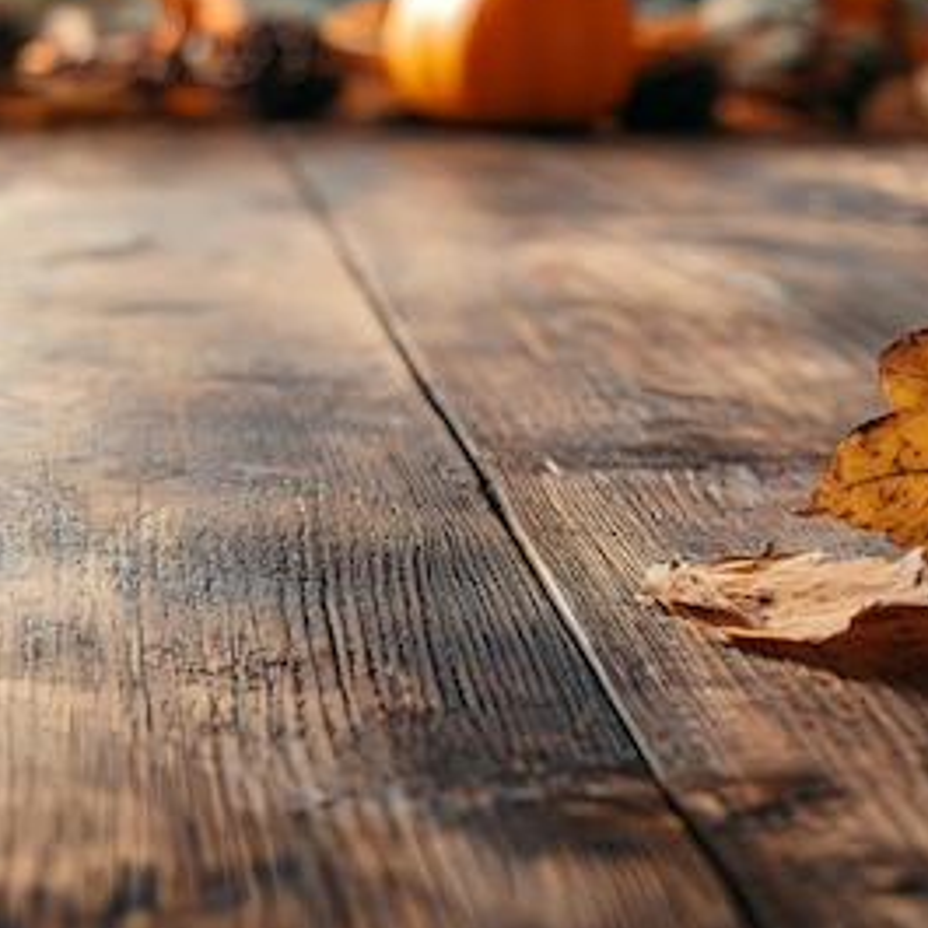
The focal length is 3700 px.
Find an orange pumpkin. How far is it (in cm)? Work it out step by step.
Pixel: (509, 29)
Edges: (383, 29), (632, 29)
Size in the image = 632 − 383 = 249 px
True size ≈ 9.9 cm
Distance from the camera = focal length × true size / size in the image = 3700 × 9.9 / 249 = 147.1 cm
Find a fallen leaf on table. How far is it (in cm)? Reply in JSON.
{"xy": [793, 593], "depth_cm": 68.9}
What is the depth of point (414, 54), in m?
1.52
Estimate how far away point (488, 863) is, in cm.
59.0
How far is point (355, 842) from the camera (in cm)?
59.6
